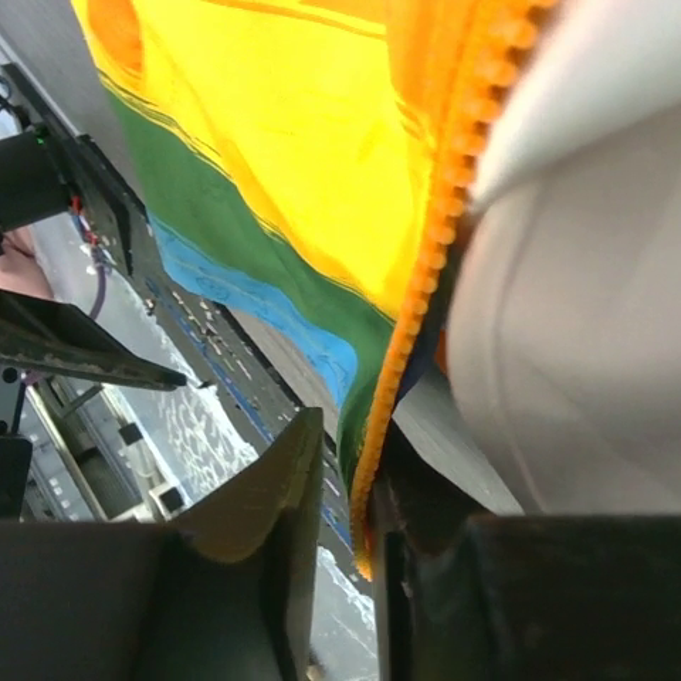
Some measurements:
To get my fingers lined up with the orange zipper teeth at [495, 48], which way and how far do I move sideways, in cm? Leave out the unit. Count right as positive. +1.6
